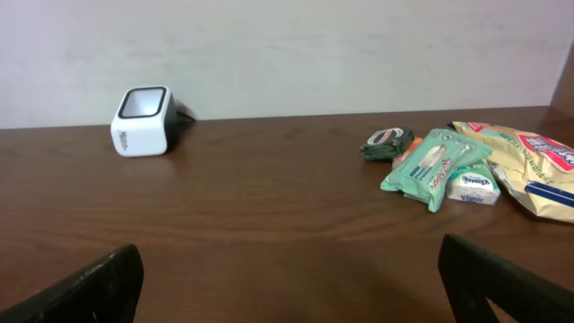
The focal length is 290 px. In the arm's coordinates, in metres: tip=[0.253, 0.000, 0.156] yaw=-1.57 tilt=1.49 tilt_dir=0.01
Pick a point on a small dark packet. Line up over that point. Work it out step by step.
Small dark packet: at (389, 142)
Going straight down, the gripper lands: below the image
Error right in the image ≈ 0.144 m
Error up in the image ≈ 0.319 m
Image right, in the arm's axes = (cos(yaw), sin(yaw)) = (cos(-1.57), sin(-1.57)) = (0.001, -1.000)
Image up, in the arm's axes = (-sin(yaw), cos(yaw)) = (1.000, 0.001)
Move = error right * image right + error up * image up = 0.144 * (0.001, -1.000) + 0.319 * (1.000, 0.001) = (0.319, -0.144) m
Goal = tip + move = (0.253, 0.000) + (0.319, -0.144) = (0.572, -0.144) m
Length of the move = sqrt(0.319^2 + (-0.144)^2) = 0.350 m
Lined up already (within 0.02 m)? 0.350 >= 0.02, so no
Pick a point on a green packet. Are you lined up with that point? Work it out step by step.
Green packet: at (447, 151)
Going straight down, the gripper lands: below the image
Error right in the image ≈ 0.197 m
Error up in the image ≈ 0.260 m
Image right, in the arm's axes = (cos(yaw), sin(yaw)) = (cos(-1.57), sin(-1.57)) = (0.001, -1.000)
Image up, in the arm's axes = (-sin(yaw), cos(yaw)) = (1.000, 0.001)
Move = error right * image right + error up * image up = 0.197 * (0.001, -1.000) + 0.260 * (1.000, 0.001) = (0.260, -0.197) m
Goal = tip + move = (0.253, 0.000) + (0.260, -0.197) = (0.513, -0.197) m
Length of the move = sqrt(0.260^2 + (-0.197)^2) = 0.326 m
Lined up (within 0.02 m)? 0.326 >= 0.02, so no
